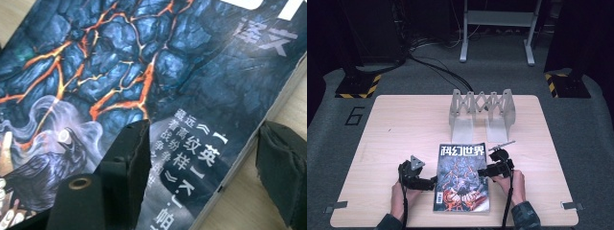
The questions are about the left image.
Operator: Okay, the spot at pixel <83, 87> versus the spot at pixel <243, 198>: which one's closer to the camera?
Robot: the spot at pixel <243, 198>
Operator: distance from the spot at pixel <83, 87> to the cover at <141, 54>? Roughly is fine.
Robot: around 41 mm
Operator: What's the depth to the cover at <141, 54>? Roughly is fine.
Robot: around 144 mm
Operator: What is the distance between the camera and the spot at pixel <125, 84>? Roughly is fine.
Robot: around 143 mm
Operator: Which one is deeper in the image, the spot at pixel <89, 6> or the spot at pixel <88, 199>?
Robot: the spot at pixel <89, 6>
